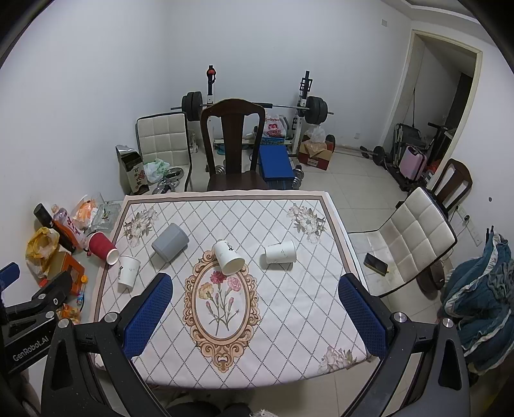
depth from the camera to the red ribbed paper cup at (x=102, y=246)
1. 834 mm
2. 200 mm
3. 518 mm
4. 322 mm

3

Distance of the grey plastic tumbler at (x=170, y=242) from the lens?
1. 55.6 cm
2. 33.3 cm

1

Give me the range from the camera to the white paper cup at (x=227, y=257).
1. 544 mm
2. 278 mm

1

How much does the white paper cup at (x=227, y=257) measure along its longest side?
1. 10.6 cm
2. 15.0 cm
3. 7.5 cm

1

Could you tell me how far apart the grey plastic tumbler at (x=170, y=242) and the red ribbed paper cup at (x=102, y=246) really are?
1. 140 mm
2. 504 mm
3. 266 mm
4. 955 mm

3

